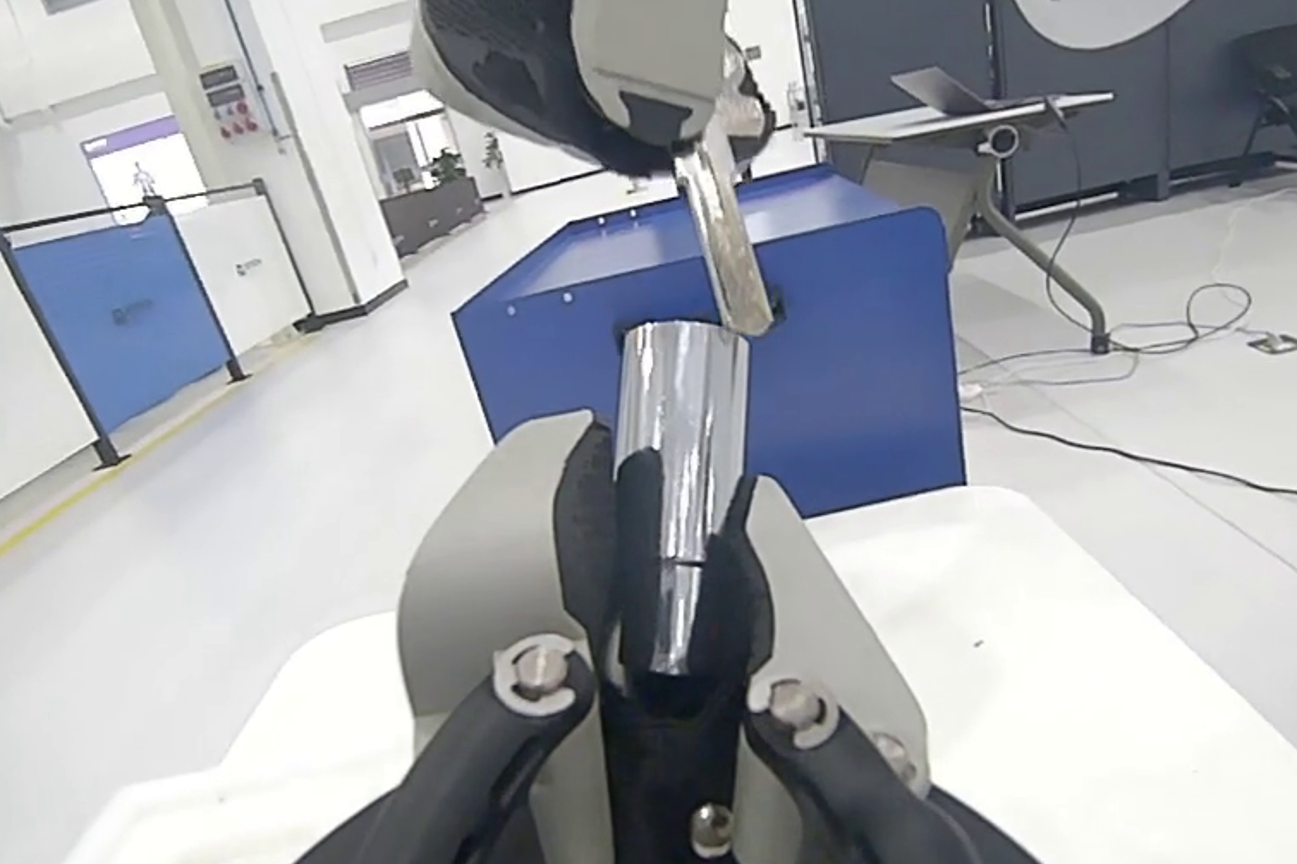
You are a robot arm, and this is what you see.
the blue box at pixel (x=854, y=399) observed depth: 69.3 centimetres
